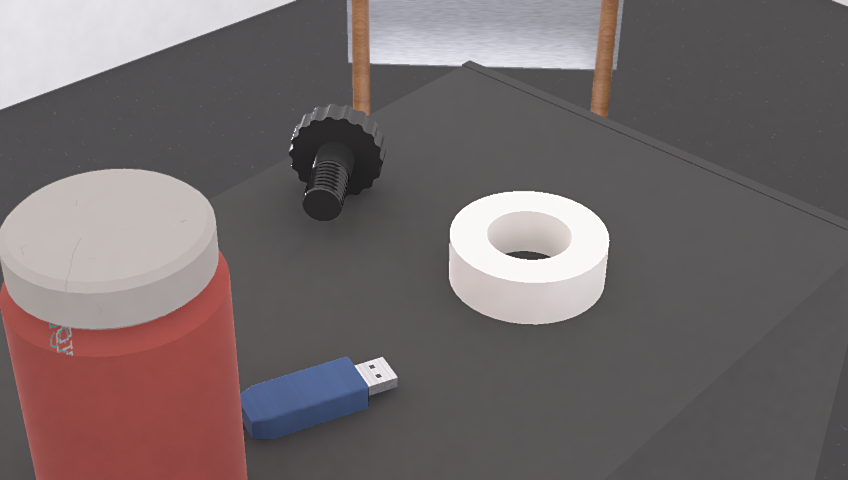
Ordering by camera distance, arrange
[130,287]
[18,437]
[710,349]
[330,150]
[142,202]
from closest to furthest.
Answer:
[130,287]
[142,202]
[18,437]
[710,349]
[330,150]

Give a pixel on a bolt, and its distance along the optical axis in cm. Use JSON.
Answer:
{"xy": [335, 157], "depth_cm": 54.3}

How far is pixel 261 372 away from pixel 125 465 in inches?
4.64

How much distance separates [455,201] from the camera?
0.567 meters

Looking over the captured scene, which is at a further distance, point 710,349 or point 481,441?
point 710,349

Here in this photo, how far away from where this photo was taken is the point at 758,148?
316.4cm

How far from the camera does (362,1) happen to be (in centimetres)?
208.3

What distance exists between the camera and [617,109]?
130.05 inches

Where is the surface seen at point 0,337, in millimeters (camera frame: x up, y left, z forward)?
(-35, 152, 491)

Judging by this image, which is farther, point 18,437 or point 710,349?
point 710,349

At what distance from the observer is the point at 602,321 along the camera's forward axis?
0.503m

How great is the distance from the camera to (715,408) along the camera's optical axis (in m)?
0.489

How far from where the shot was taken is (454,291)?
517 millimetres

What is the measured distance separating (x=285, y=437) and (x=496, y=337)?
8.9cm

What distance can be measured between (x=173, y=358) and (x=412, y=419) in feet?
0.422

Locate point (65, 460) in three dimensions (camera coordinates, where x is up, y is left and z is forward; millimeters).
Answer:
(-59, 95, 366)

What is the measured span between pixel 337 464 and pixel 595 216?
0.149m

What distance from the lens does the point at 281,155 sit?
3.114 metres
